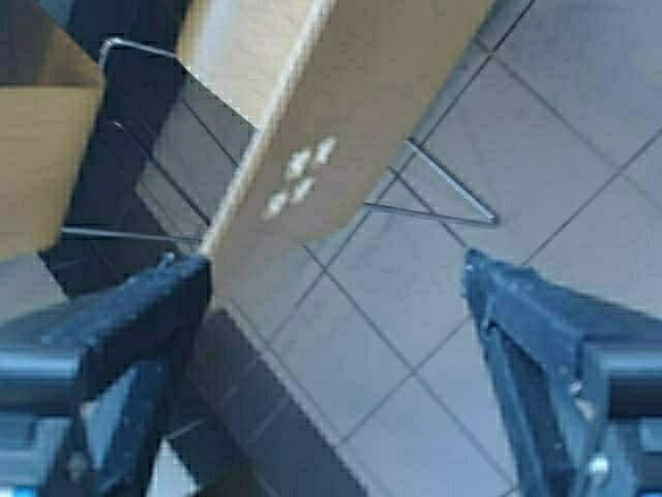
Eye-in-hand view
**Tell me whether pixel (161, 134) is closer to the camera than pixel (444, 22). Format: JSON**
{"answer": false}

**Is pixel (91, 186) nearer to the camera than pixel (317, 418), or the other way round? Format: JSON**
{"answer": "pixel (317, 418)"}

**Distance of pixel (494, 222) from the lens? In metres, please. Format: JSON**
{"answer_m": 1.21}

